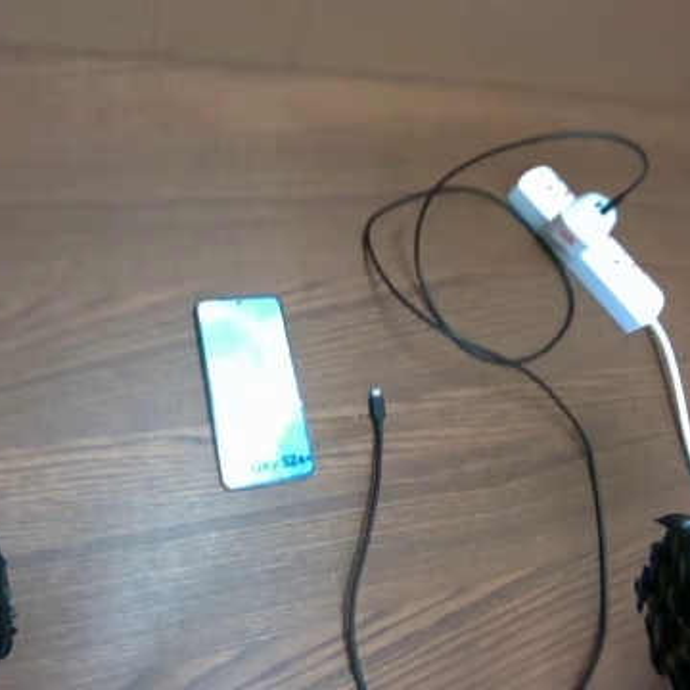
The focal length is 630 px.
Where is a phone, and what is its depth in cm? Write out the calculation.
Location: (261, 434)
Opposite edges: (239, 297), (270, 484)
Size in the image = sqrt((270 - 239)^2 + (484 - 297)^2) = 190 px
Actual size ≈ 15.9 cm
Distance = focal length * actual size / size in the image = 630 * 15.9 / 190 = 52.7 cm
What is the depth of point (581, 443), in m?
0.60
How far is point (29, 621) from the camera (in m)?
0.41
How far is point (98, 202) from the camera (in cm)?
53.5
